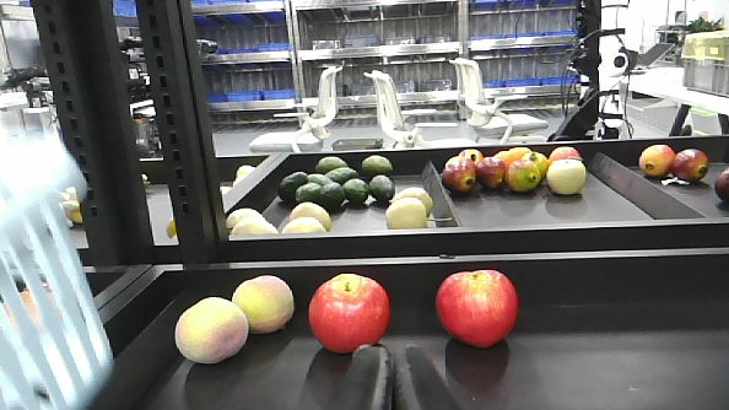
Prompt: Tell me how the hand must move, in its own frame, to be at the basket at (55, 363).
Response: Left: 0.192 m / down: 0.125 m / forward: 0.208 m

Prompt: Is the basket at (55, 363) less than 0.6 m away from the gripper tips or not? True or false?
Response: True

